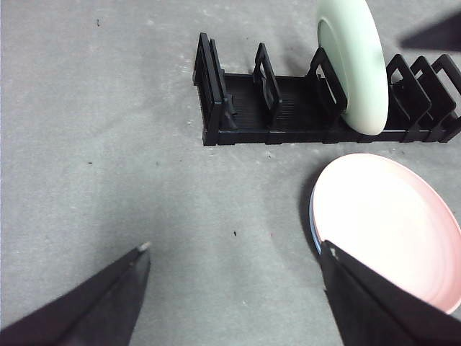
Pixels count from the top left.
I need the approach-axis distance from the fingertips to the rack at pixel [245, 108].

356 mm

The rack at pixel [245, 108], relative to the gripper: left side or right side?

right

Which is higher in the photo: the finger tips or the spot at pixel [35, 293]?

the finger tips

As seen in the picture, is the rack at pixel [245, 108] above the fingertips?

yes

